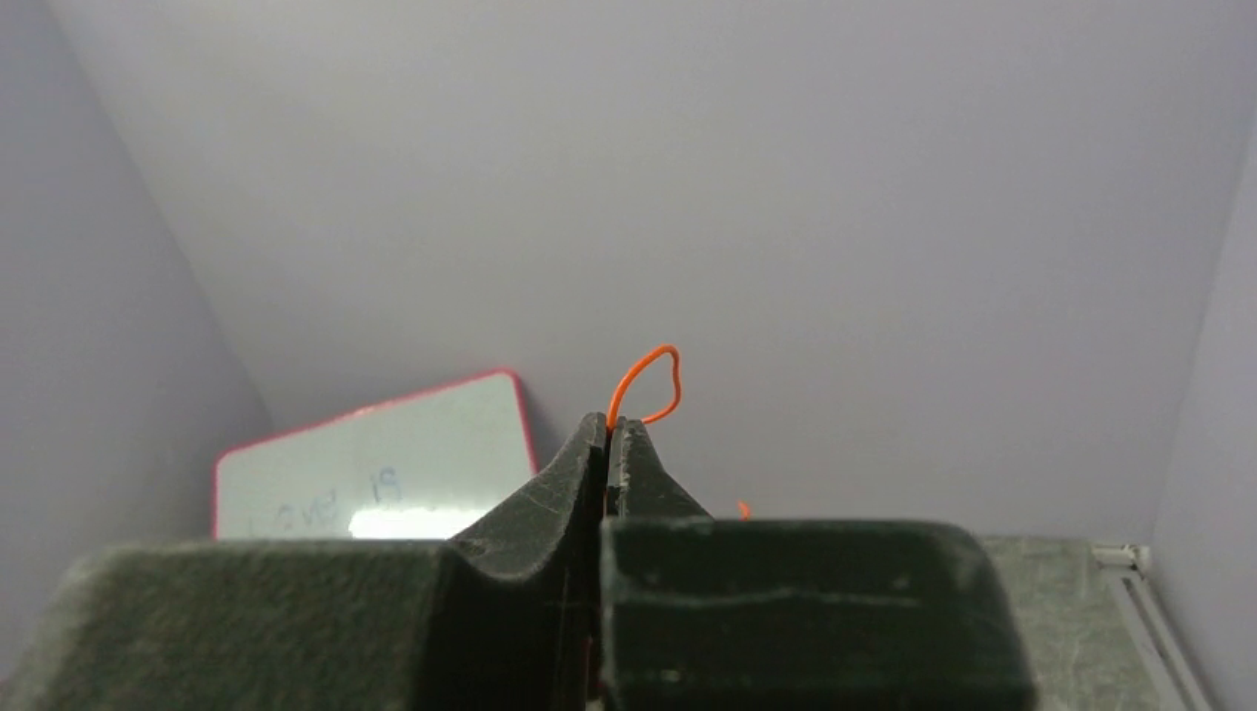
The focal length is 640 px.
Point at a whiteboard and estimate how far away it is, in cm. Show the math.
Position in the image: (395, 473)
Edge pixels: (214, 527), (529, 437)
Size in the image = √((529 − 214)² + (527 − 437)²) = 328 px
Real size ≈ 41.5 cm
Depth = focal length × real size / size in the image = 640 × 41.5 / 328 = 81.0 cm
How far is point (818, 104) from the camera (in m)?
0.592
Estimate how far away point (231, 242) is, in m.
0.866
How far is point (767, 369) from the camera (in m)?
0.742
